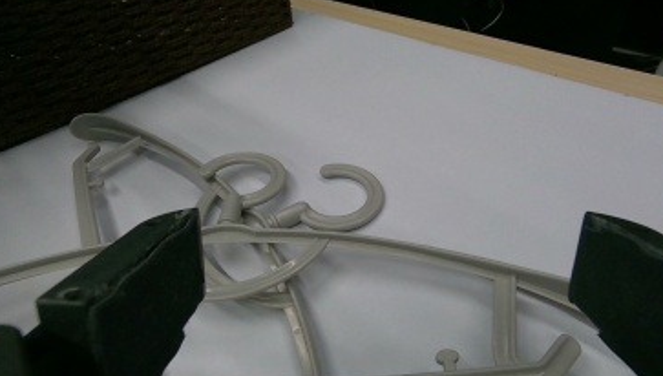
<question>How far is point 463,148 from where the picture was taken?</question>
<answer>It's about 308 millimetres away.</answer>
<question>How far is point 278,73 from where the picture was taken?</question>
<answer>It's about 433 millimetres away.</answer>
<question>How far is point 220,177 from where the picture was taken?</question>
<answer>It's about 305 millimetres away.</answer>
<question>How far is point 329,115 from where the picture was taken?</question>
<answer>It's about 363 millimetres away.</answer>
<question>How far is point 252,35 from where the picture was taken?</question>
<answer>It's about 493 millimetres away.</answer>
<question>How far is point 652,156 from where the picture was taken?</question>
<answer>It's about 275 millimetres away.</answer>
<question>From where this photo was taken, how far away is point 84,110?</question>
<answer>Depth: 400 millimetres.</answer>
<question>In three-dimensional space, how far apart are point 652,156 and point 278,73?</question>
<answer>Around 344 millimetres.</answer>
